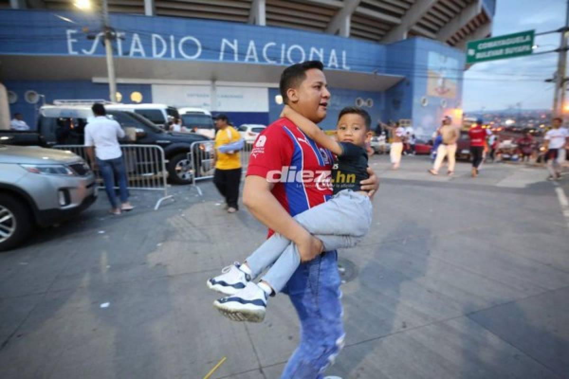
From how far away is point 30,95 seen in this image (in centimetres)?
2120

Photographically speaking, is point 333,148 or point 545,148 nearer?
point 333,148

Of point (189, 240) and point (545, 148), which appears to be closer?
point (189, 240)

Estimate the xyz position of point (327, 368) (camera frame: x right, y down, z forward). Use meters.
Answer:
(0.31, 1.28, 2.21)

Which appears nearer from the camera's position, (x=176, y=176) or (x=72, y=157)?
(x=72, y=157)

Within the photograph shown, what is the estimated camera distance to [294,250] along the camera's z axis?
4.73ft

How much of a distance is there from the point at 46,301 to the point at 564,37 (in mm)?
21433

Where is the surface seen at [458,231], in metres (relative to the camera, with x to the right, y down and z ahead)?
(2.93, 0.71, 5.22)

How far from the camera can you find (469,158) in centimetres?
1659

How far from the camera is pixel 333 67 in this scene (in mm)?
25906

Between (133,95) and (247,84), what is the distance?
8610 mm

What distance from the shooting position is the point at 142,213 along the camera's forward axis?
6.24m

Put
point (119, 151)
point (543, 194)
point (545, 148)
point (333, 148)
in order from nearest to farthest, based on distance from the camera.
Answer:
point (333, 148) → point (119, 151) → point (543, 194) → point (545, 148)

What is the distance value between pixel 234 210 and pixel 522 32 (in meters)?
17.4

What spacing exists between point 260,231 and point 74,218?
369cm

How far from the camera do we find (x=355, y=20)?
29.6 metres

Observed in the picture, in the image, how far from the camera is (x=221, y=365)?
223cm

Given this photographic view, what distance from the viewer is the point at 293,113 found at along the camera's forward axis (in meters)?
1.56

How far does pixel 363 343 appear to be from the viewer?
2469 mm

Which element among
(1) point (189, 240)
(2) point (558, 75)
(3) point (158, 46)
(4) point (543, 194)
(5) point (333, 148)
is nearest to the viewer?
(5) point (333, 148)

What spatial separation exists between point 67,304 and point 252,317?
8.66 ft

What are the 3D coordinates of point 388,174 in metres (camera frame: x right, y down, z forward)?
(3.86, -0.55, 11.52)

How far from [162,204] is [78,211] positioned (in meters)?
2.02
